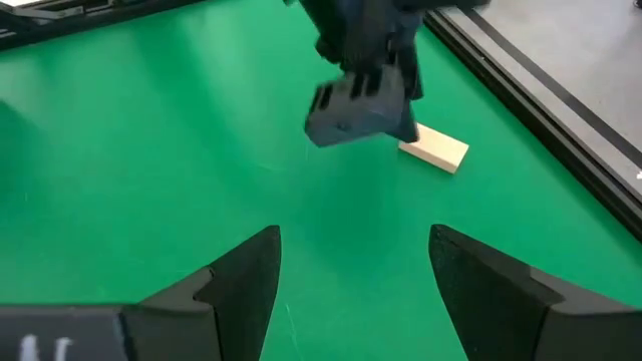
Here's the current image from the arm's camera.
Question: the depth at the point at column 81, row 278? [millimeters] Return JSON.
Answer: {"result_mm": 271}

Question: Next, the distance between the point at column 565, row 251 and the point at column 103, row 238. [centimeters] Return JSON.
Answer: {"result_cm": 39.9}

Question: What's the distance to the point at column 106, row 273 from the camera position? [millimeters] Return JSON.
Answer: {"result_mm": 273}

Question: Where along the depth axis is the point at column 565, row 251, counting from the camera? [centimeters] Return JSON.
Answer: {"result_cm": 26.8}

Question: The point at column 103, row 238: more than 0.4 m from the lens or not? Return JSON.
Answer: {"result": false}

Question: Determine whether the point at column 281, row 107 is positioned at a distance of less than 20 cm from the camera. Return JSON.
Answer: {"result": false}

